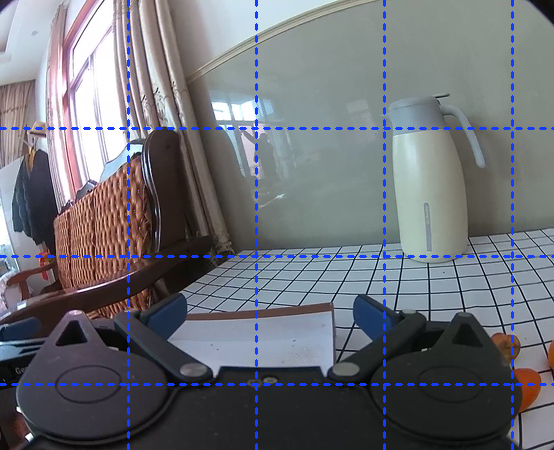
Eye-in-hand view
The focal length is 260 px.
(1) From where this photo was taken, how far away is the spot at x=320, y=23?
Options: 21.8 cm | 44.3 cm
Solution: 44.3 cm
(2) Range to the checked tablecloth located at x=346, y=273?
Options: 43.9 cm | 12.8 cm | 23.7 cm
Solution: 43.9 cm
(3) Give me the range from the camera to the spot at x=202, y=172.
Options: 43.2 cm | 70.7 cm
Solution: 70.7 cm
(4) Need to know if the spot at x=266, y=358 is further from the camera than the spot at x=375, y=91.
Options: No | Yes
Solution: No
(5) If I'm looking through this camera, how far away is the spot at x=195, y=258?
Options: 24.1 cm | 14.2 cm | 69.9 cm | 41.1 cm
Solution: 69.9 cm
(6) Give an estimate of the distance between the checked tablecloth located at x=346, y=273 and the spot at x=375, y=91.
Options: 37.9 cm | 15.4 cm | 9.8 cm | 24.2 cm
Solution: 37.9 cm
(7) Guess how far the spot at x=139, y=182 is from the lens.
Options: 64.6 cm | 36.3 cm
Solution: 64.6 cm
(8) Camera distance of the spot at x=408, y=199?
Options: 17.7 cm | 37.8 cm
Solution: 37.8 cm
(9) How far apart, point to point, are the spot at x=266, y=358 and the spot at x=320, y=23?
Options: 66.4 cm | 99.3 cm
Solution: 66.4 cm
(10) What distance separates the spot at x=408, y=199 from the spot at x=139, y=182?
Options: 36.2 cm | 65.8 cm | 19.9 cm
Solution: 65.8 cm
